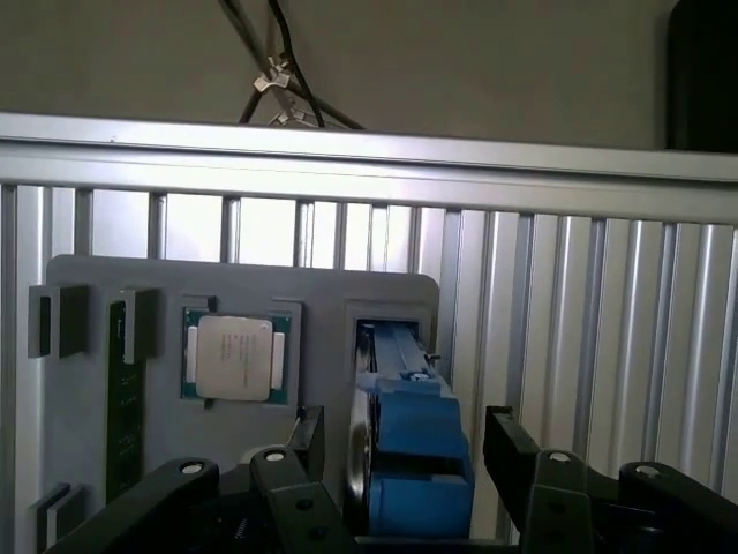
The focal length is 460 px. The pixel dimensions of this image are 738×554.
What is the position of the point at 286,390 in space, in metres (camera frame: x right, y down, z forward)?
(-0.041, 0.054, 0.232)

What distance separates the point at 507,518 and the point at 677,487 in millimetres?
178

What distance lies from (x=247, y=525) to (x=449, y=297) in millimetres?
167

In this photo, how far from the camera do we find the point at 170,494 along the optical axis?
0.10 metres

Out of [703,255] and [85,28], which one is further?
[85,28]

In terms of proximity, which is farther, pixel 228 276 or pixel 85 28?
pixel 85 28

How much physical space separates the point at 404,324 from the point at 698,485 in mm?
127

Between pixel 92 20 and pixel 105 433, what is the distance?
1178 millimetres

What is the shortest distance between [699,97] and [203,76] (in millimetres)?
1096

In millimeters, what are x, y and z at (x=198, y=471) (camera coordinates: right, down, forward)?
(-39, 44, 106)

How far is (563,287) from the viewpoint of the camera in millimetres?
250

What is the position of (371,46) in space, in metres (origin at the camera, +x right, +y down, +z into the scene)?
(0.009, -0.543, 1.043)

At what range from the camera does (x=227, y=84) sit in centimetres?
104.2

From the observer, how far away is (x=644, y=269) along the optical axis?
25.1 cm

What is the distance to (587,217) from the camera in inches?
9.79

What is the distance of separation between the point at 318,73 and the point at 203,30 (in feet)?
0.93

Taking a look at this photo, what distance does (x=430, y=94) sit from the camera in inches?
41.31

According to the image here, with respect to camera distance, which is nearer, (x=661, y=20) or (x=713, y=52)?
(x=713, y=52)

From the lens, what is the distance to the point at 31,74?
3.422 ft

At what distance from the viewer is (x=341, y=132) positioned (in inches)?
9.63

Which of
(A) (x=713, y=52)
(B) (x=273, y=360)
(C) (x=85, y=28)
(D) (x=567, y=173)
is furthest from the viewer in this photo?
(C) (x=85, y=28)

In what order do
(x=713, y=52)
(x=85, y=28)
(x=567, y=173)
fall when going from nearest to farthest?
(x=567, y=173)
(x=713, y=52)
(x=85, y=28)

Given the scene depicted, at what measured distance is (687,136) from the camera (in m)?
0.97
